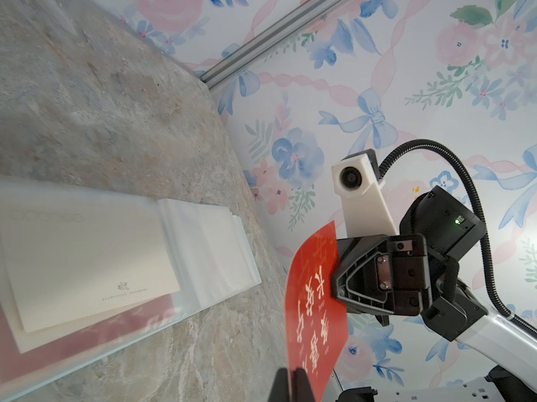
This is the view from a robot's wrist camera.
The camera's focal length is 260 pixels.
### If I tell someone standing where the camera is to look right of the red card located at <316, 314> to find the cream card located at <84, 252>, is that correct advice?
no

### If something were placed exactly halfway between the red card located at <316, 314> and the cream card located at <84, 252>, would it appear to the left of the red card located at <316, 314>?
yes

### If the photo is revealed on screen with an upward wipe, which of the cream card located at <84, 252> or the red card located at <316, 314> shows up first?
the red card

